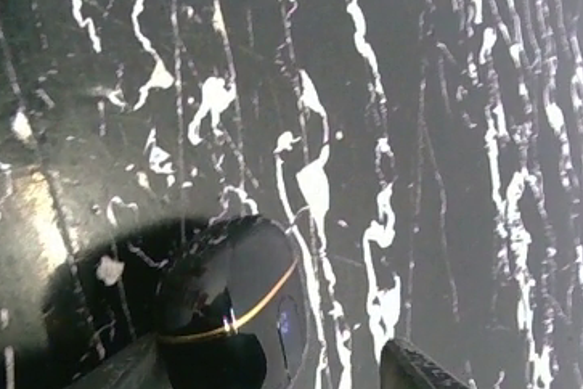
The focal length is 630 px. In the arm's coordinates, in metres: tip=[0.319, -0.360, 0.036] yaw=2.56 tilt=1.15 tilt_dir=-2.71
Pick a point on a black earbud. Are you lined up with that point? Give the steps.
Black earbud: pixel (230, 307)
Going straight down, the gripper lands at: (272, 350)
Error right in the picture ≈ -0.019 m
Error up in the picture ≈ 0.011 m
Picture right, in the arm's axes = (cos(yaw), sin(yaw)) = (cos(2.56), sin(2.56)) = (-0.836, 0.549)
Picture up, in the arm's axes = (-sin(yaw), cos(yaw)) = (-0.549, -0.836)
Move = error right × picture right + error up × picture up = -0.019 × (-0.836, 0.549) + 0.011 × (-0.549, -0.836) = (0.010, -0.020) m
Target = tip + move = (0.319, -0.360) + (0.010, -0.020) = (0.329, -0.380) m
Length of the move = √(0.010² + (-0.020)²) = 0.022 m
Lined up (within 0.02 m)? 0.022 ≥ 0.02, so no
